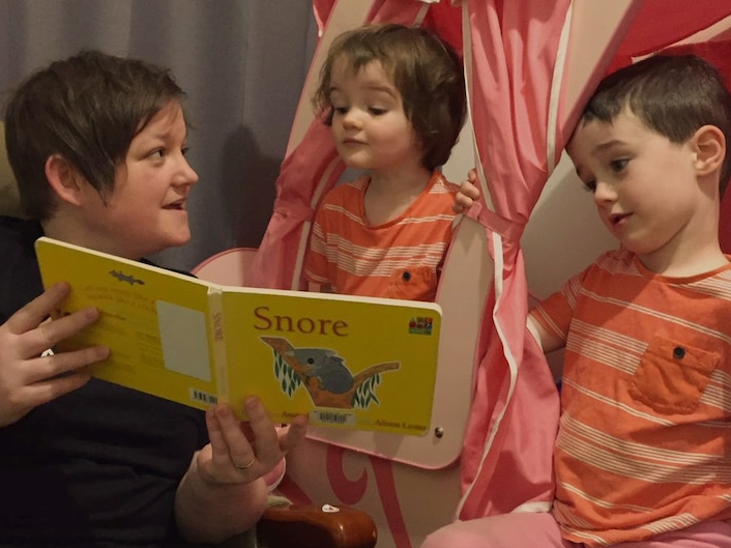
the book at <253, 343> camera depth = 1.15 m
farther from camera (the point at <123, 117> vs the point at <275, 6>) = the point at <275, 6>
farthest of the point at <91, 450> and the orange striped t-shirt at <382, 244> = the orange striped t-shirt at <382, 244>
the child at <399, 157> ↔ the orange striped t-shirt at <382, 244> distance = 0.12 m
